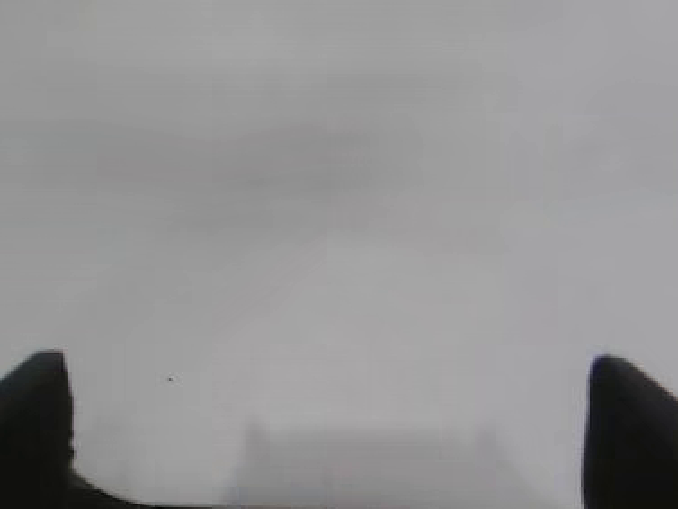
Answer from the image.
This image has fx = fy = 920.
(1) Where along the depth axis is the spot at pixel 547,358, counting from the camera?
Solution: 29.3 cm
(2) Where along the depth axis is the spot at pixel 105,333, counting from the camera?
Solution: 30.2 cm
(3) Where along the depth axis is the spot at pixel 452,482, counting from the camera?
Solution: 28.5 cm
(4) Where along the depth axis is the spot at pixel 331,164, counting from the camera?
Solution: 31.2 cm
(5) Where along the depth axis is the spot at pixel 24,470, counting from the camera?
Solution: 10.5 cm
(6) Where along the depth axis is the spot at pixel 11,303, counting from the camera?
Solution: 30.5 cm
